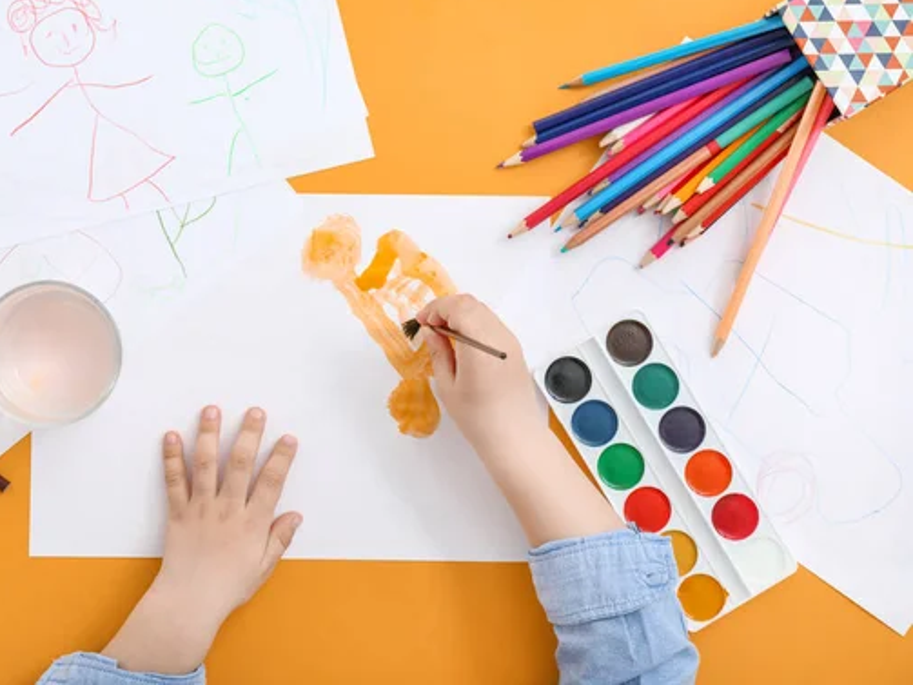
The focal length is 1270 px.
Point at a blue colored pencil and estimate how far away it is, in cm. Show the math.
Pixel: (661, 84)
Endpoints: (536, 131), (790, 35)
Size in the image = √((790 − 536)² + (131 − 35)²) = 272 px
True size ≈ 15.2 cm
Distance from the camera = focal length × true size / size in the image = 1270 × 15.2 / 272 = 71.0 cm
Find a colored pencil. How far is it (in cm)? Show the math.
Pixel: (657, 104)
Endpoints: (501, 166), (803, 60)
Size in the image = √((803 − 501)² + (166 − 60)²) = 320 px
True size ≈ 17.8 cm
Distance from the camera = focal length × true size / size in the image = 1270 × 17.8 / 320 = 70.6 cm
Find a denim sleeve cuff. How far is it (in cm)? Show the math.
Pixel: (601, 575)
Endpoints: (536, 585), (674, 562)
Size in the image = √((674 − 536)² + (585 − 562)²) = 140 px
True size ≈ 7.5 cm
Distance from the camera = focal length × true size / size in the image = 1270 × 7.5 / 140 = 68.0 cm
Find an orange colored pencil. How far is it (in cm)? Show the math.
Pixel: (775, 209)
Endpoints: (714, 355), (823, 86)
Size in the image = √((823 − 714)² + (355 − 86)²) = 290 px
True size ≈ 16.0 cm
Distance from the camera = focal length × true size / size in the image = 1270 × 16.0 / 290 = 70.1 cm
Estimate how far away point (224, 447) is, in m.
0.71
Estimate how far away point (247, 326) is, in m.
0.71
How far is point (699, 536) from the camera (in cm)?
71.2
